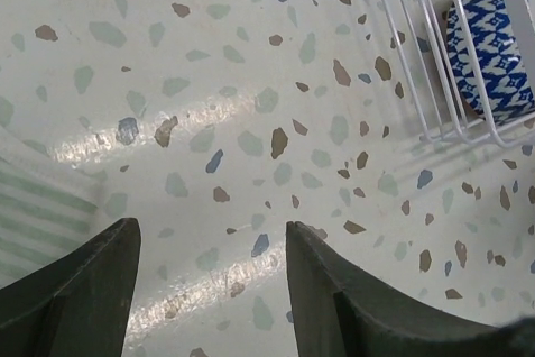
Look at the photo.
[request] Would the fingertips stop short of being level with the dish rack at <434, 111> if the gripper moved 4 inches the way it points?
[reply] Yes
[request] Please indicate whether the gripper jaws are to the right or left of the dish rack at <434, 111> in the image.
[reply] Left
